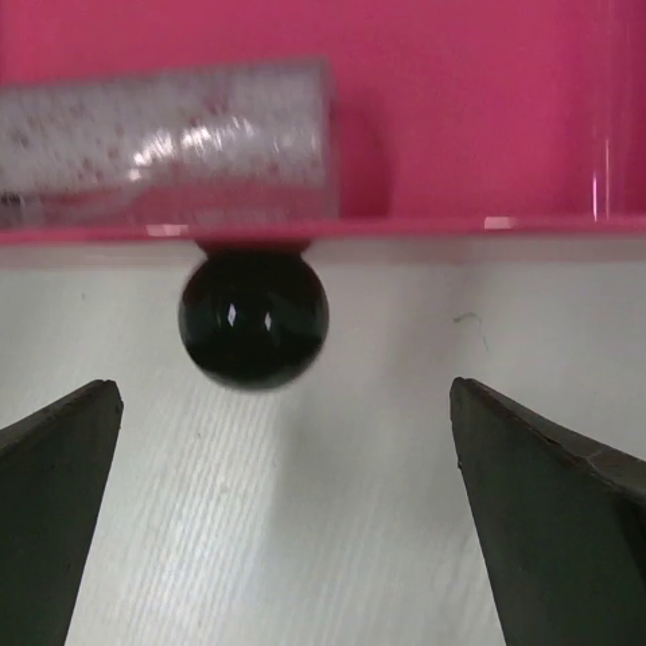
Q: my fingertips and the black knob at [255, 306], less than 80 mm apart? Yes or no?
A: yes
